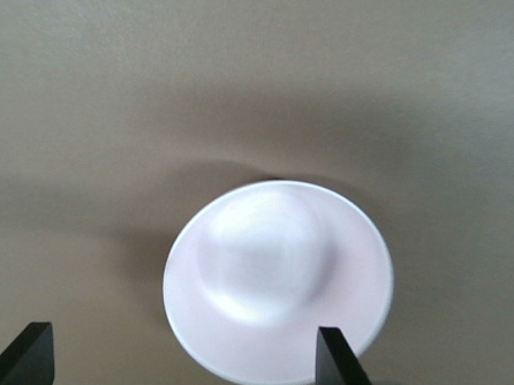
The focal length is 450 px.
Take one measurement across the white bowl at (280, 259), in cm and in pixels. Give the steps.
Real size: about 12.0 cm
Opposite edges: (178, 340), (374, 225)
Size in pixels = sqrt((374 - 178)^2 + (340 - 225)^2) = 227 px
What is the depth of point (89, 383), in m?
0.291
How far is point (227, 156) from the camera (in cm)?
25.7
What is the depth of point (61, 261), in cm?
27.1
